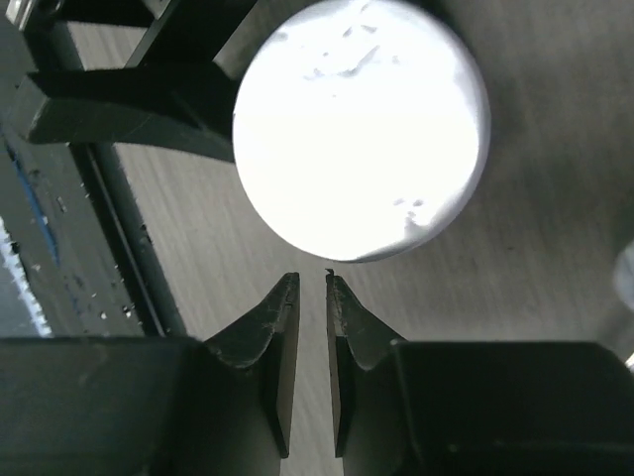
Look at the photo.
Question: remaining TCP advance to the shiny metal scoop? Reply in plain English.
Answer: It's 20 mm.

Question: is the gripper right of the shiny metal scoop
Answer: nope

